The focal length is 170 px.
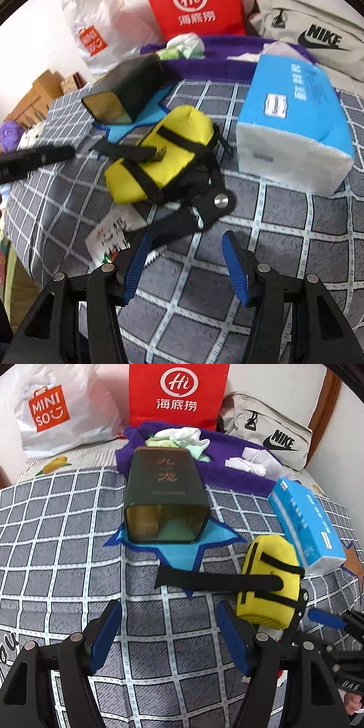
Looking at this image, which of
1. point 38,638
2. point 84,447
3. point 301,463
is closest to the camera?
point 38,638

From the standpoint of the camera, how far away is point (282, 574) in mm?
173

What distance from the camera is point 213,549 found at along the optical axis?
20.1cm

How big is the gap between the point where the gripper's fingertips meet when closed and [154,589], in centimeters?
3.7

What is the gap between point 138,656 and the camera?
117 mm

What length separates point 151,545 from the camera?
192 mm

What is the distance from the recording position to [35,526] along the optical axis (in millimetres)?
173

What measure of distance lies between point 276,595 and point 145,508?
0.505ft

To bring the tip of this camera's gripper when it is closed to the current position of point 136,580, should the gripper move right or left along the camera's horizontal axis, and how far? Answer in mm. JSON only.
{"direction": "left", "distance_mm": 35}

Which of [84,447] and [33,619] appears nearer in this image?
[33,619]

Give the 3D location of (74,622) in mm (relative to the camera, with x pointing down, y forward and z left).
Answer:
(70, 124, 98)

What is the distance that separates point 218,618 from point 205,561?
0.291 feet

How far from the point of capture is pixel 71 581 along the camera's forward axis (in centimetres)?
14.8

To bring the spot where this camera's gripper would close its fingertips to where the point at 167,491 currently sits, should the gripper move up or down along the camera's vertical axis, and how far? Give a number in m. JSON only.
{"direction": "up", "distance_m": 0.094}

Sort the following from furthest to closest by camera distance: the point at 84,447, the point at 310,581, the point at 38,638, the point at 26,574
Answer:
the point at 84,447, the point at 310,581, the point at 26,574, the point at 38,638

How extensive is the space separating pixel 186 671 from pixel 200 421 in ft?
1.618

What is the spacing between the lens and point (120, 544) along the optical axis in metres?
0.175

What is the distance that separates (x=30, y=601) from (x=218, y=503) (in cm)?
27.4

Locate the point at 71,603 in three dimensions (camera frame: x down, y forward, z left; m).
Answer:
(0.055, 0.134, 0.106)

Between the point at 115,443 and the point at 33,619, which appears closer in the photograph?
the point at 33,619

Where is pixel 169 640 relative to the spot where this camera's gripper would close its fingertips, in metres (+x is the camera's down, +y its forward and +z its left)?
(0.039, 0.009, 0.000)

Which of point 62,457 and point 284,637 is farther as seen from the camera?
point 62,457

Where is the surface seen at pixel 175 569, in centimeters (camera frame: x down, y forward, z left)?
(2.4, 17.7, 0.7)

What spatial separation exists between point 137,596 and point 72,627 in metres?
0.071

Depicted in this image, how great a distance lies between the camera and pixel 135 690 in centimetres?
10.0

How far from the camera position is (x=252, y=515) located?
0.248 metres

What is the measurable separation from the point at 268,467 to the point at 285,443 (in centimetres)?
20.0
